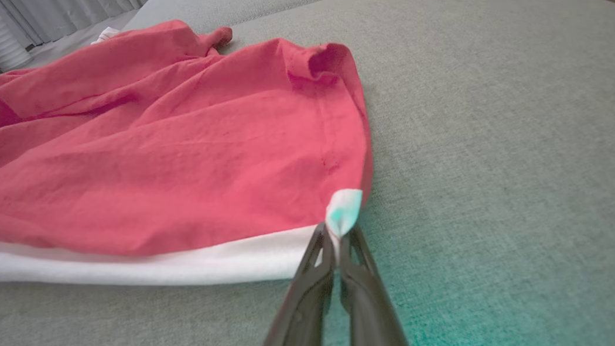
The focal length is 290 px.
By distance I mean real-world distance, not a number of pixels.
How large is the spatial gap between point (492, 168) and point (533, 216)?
0.090 feet

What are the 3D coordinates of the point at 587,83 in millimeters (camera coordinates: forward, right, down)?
(145, 151, -50)

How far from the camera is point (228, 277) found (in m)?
0.109

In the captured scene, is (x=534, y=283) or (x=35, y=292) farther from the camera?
(x=35, y=292)

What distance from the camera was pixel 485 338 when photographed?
0.265 ft

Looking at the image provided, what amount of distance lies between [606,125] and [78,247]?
24.5cm

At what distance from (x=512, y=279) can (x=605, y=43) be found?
18.6 cm

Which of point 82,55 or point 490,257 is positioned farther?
point 82,55

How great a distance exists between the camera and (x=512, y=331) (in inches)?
3.15

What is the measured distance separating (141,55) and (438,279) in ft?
0.742

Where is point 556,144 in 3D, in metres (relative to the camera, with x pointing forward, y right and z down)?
(0.122, 0.113, -0.014)

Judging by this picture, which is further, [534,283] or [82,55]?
[82,55]

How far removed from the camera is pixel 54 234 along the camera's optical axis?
5.22 inches

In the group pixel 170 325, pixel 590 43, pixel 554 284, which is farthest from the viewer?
pixel 590 43

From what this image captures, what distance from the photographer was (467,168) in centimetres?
12.4

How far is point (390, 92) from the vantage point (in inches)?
6.76

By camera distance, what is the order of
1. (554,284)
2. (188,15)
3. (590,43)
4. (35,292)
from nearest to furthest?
1. (554,284)
2. (35,292)
3. (590,43)
4. (188,15)

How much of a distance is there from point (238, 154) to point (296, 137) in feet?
0.096

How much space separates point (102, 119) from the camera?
7.87 inches

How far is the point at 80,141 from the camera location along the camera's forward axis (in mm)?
185

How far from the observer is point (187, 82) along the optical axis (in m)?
0.186

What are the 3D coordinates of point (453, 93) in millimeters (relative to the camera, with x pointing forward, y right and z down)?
(160, 82, -45)

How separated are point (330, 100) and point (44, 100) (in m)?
0.195
